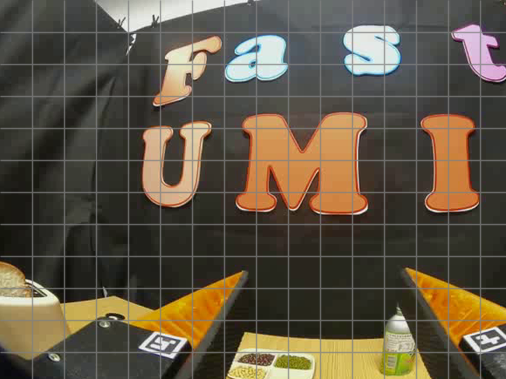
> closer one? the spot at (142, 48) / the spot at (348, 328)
The spot at (348, 328)
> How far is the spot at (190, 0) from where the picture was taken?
About 116.2 centimetres
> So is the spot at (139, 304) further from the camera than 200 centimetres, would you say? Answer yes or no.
No
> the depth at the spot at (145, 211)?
About 98.3 centimetres
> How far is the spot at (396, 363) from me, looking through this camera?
About 34.1 centimetres
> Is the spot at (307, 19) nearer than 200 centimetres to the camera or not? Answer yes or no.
Yes
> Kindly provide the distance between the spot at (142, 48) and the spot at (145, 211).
About 86.3 centimetres
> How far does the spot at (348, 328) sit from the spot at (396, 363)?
About 32.3 centimetres
